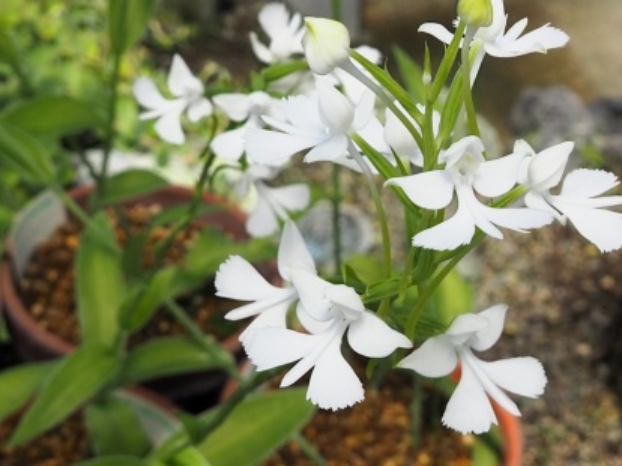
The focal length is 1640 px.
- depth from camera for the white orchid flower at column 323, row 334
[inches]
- ~21.6 in
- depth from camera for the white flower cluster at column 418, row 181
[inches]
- ~21.2 in
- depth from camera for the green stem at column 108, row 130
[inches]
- ~31.4 in
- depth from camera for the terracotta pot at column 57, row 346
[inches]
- ~33.5 in
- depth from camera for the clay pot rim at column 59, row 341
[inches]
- ~33.8 in
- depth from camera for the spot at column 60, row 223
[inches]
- ~37.5 in
